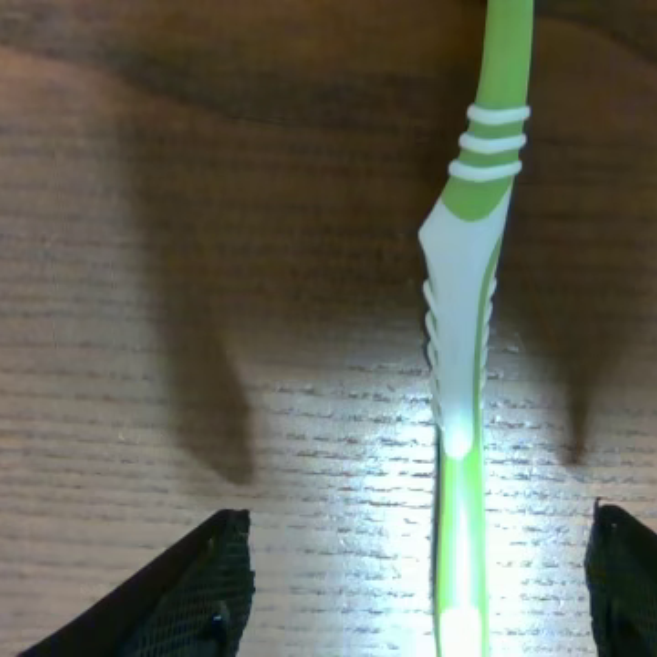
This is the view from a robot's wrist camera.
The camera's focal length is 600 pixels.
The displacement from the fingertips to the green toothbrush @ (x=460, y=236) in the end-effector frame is 0.8 cm to the right, 4.8 cm up and 0.7 cm forward.
